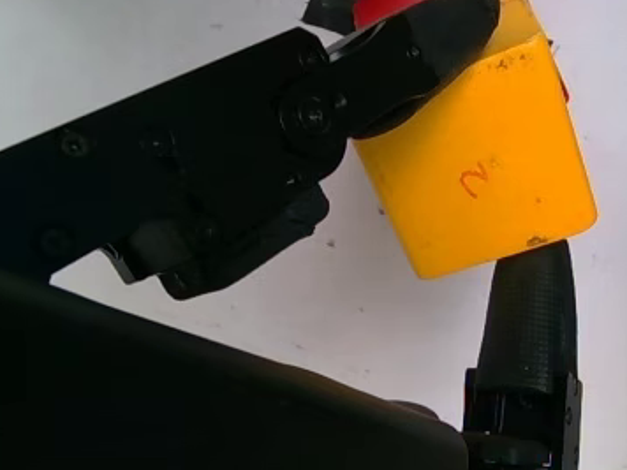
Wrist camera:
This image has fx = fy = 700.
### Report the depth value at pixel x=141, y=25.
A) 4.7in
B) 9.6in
B

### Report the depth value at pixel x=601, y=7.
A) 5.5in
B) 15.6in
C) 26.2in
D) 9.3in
D

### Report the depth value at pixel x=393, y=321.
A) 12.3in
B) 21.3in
A

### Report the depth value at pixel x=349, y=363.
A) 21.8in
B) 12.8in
B

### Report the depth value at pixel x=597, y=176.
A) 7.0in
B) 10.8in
B

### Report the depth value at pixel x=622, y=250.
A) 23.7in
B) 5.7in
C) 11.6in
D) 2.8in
C

